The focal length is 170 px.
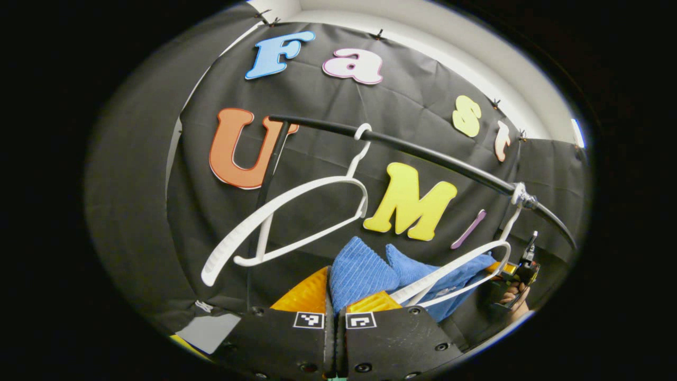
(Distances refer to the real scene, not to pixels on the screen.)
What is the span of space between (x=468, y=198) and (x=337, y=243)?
0.60 meters

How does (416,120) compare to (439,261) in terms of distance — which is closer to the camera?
(416,120)

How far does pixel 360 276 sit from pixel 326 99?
523 mm

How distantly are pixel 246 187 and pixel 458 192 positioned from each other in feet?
2.55

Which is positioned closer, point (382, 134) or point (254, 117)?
point (382, 134)

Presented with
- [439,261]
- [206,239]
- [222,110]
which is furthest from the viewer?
[439,261]

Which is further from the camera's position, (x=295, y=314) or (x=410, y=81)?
(x=410, y=81)

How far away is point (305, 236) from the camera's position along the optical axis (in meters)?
0.53

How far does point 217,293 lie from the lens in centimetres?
63.3

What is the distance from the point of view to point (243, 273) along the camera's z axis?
1.991ft

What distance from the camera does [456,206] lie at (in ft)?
1.90

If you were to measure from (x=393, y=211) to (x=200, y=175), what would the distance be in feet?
2.27

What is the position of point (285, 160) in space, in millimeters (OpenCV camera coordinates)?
(-151, -110, 473)

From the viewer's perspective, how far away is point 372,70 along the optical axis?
42.7 cm

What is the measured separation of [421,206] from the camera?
0.55 meters

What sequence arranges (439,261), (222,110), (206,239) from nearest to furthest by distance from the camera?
(222,110) → (206,239) → (439,261)

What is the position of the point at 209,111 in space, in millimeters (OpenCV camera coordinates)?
(-441, -319, 388)

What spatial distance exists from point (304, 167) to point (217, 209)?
0.35 m

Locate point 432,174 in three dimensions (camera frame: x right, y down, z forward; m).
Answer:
(0.337, -0.074, 0.526)

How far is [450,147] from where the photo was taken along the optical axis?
511 millimetres

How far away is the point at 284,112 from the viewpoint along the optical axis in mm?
441

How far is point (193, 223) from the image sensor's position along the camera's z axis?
0.47 metres

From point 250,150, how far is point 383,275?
1.664ft
